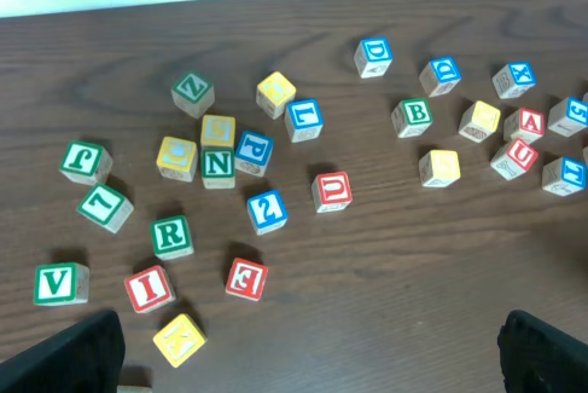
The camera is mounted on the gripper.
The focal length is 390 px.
Placing a thin print of this photo face down on a lightbox and looking down through the paper, which side would the red-faced block at 149,285 appear on: left or right? right
Pushing the red-faced block at 149,285 from its right side in the image, would it travel toward the middle or the edge of the photo? the edge
